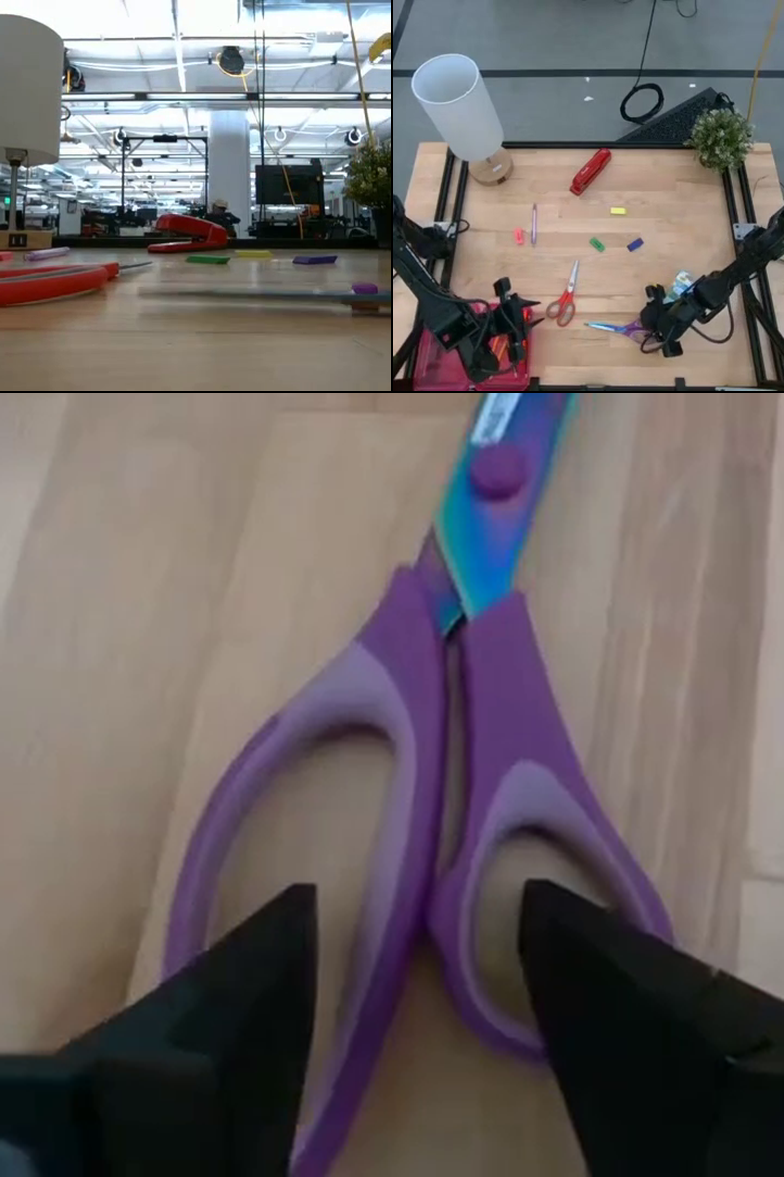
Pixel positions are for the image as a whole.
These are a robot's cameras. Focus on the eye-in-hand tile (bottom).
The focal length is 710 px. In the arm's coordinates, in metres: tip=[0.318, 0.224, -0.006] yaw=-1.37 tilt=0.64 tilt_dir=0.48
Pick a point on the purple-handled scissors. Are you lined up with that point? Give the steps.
Purple-handled scissors: at (425, 807)
Going straight down, the gripper lands at: (418, 908)
Gap right in the picture ≈ 0.002 m
Gap up in the picture ≈ 0.015 m
Picture right, in the arm's axes = (cos(yaw), sin(yaw)) = (cos(-1.37), sin(-1.37)) = (0.199, -0.980)
Picture up, in the arm's axes = (-sin(yaw), cos(yaw)) = (0.980, 0.199)
Move = gap right × picture right + gap up × picture up = 0.002 × (0.199, -0.980) + 0.015 × (0.980, 0.199) = (0.015, 0.001) m
Target = tip + move = (0.318, 0.224) + (0.015, 0.001) = (0.333, 0.225) m
Distance to move = √(0.015² + 0.001²) = 0.015 m
Lined up (within 0.02 m)? 0.015 < 0.02, so yes
